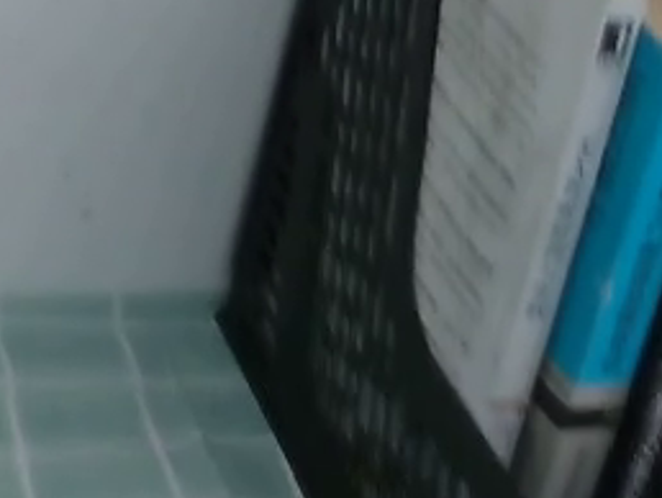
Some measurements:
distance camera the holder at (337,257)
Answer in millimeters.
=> Maybe 560 mm.
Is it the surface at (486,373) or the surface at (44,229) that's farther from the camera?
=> The surface at (44,229).
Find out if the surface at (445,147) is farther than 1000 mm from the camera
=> no
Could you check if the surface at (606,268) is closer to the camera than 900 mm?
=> yes
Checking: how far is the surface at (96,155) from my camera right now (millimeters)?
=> I'd estimate 614 mm.
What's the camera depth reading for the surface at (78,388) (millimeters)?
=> The camera is 605 mm from the surface at (78,388).
